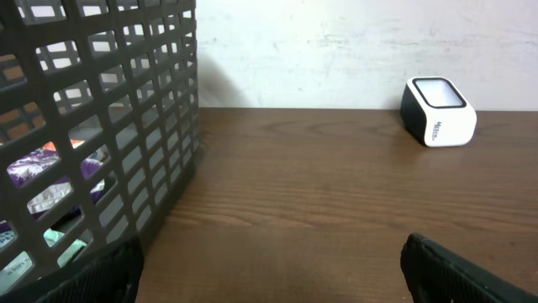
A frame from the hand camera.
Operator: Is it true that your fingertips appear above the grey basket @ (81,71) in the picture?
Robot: No.
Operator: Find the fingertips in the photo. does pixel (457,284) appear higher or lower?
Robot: Lower.
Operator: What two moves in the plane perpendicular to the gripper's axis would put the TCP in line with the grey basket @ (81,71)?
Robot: 110 mm left and 45 mm up.
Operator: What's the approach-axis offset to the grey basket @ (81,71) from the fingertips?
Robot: About 91 mm.
